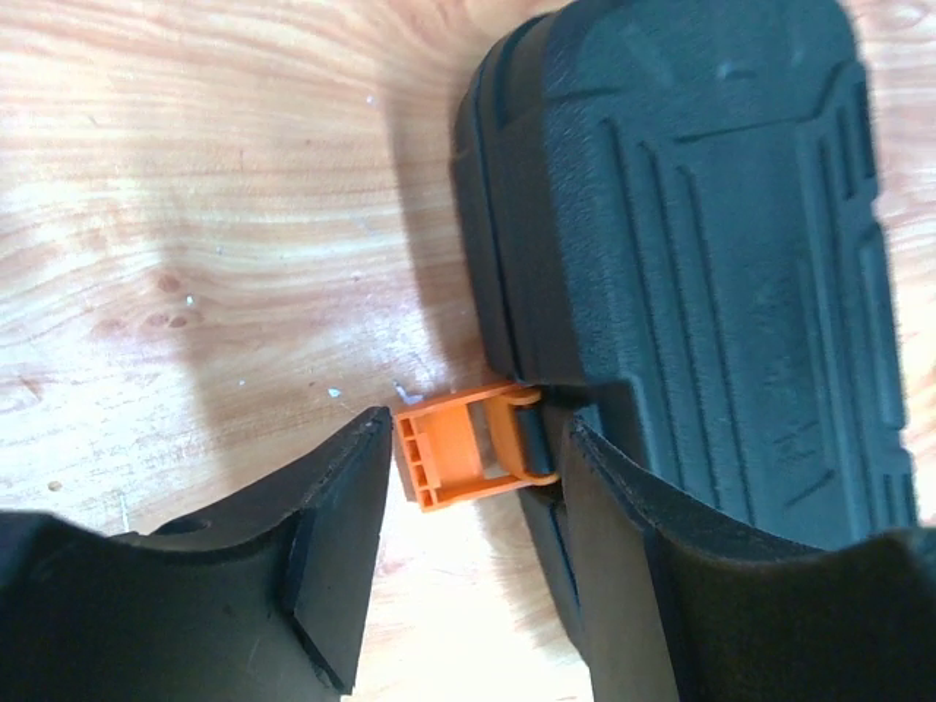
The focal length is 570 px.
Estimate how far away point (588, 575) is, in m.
0.10
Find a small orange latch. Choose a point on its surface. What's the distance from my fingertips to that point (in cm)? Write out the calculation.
Where the fingertips would meet: at (474, 427), depth: about 14.9 cm
Small orange latch: at (433, 427), depth: about 19.3 cm
Forward = object depth - fingertip depth = 19.3 - 14.9 = 4.4 cm
Right of the fingertips: about -1.4 cm
Down from the fingertips: about 0.6 cm
Straight-line distance = sqrt(forward^2 + right^2 + down^2) = sqrt(4.4^2 + (-1.4)^2 + 0.6^2) = 4.7 cm
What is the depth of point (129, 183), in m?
0.16
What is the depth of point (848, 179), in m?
0.19
